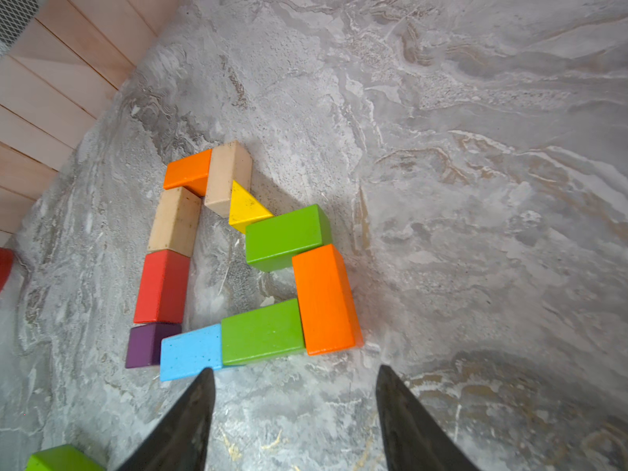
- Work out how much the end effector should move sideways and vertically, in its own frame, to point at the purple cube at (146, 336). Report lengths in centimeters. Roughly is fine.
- The in-plane displacement from the gripper axis to the purple cube at (146, 336) amounts to 12 centimeters to the left and 8 centimeters down.
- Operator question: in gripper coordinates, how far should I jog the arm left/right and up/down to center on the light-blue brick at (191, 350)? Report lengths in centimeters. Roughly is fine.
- Move 8 centimeters to the left and 7 centimeters down.
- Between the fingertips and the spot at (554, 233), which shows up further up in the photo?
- The spot at (554, 233) is further up in the photo.
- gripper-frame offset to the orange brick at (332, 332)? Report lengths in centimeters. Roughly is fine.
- The TCP reaches the orange brick at (332, 332) after a tool-frame translation of 2 centimeters to the right, 3 centimeters down and 5 centimeters forward.
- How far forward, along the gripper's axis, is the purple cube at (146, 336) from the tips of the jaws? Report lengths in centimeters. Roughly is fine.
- Roughly 9 centimeters ahead of the tips.
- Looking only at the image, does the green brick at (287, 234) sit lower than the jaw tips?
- No.
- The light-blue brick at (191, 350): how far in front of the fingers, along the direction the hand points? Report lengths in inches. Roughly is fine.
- Approx. 3 inches.
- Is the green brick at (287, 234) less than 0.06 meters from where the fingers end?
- no
